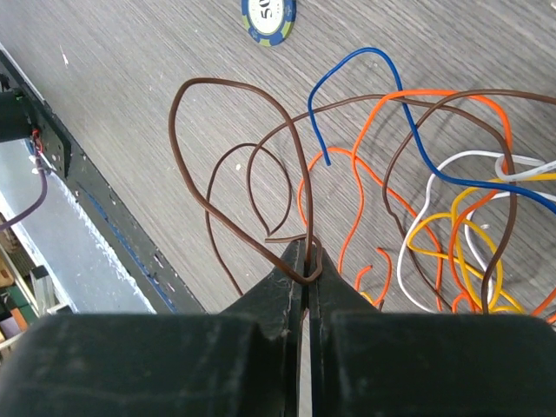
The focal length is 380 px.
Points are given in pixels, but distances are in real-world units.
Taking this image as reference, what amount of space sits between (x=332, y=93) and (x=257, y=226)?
125 mm

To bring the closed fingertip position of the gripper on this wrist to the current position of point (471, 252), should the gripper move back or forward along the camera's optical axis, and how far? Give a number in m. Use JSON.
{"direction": "forward", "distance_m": 0.028}

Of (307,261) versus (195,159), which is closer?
(307,261)

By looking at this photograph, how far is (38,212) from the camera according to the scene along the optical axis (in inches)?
29.24

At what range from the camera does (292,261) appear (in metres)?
0.121

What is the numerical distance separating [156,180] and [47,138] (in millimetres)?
255

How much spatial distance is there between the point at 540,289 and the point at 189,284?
33.3cm

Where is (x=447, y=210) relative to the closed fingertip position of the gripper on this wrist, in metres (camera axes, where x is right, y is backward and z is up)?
(0.072, -0.029, 0.016)

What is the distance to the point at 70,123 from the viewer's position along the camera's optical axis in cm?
48.2

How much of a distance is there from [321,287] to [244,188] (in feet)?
0.640

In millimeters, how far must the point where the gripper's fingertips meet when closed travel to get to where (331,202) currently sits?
87

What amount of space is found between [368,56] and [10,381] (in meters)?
0.184

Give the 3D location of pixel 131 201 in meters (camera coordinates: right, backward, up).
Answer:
(-0.163, -0.440, 0.007)

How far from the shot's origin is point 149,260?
461 millimetres

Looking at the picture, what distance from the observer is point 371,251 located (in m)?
0.221

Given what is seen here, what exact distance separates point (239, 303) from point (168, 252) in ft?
1.140

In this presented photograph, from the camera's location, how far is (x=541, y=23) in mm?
128

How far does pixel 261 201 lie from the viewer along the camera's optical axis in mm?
277

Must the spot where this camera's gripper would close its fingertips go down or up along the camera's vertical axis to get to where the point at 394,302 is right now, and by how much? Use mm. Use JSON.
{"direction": "down", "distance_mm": 40}

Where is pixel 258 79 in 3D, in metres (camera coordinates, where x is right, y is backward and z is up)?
(-0.012, -0.237, 0.081)

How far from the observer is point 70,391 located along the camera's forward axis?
32 mm

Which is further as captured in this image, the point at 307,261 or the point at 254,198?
the point at 254,198

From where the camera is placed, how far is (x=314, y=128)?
208 mm

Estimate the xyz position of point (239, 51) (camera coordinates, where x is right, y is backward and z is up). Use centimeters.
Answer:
(-2.4, -24.0, 9.9)

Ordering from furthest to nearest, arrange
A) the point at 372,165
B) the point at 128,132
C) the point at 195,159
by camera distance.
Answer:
1. the point at 128,132
2. the point at 195,159
3. the point at 372,165

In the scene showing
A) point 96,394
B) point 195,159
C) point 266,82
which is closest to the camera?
point 96,394

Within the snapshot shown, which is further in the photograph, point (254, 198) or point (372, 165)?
point (254, 198)
